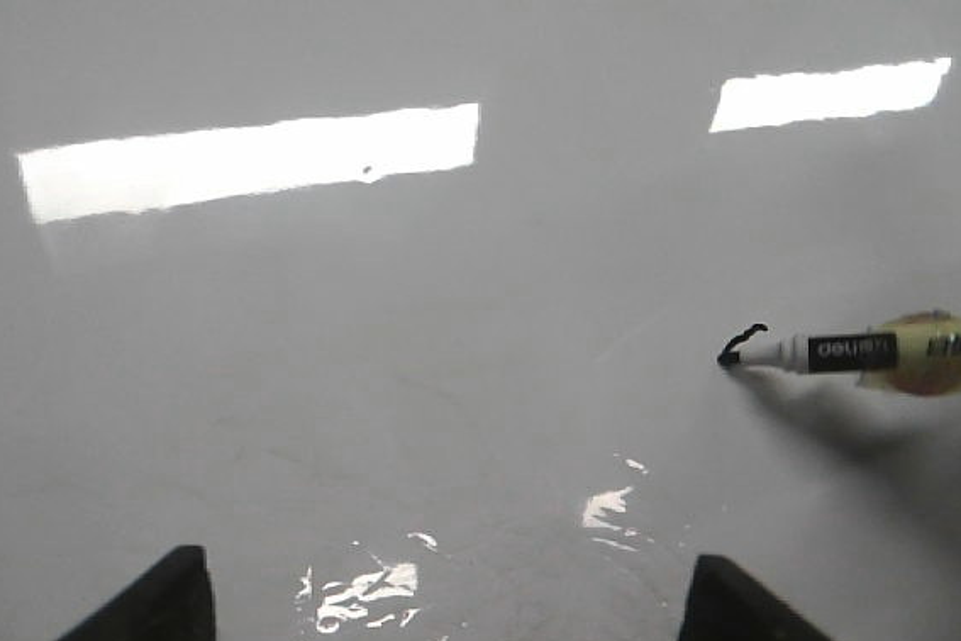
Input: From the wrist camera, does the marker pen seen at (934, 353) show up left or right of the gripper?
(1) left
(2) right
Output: 2
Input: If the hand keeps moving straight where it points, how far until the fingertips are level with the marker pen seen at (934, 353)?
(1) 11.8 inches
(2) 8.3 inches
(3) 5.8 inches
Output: 3
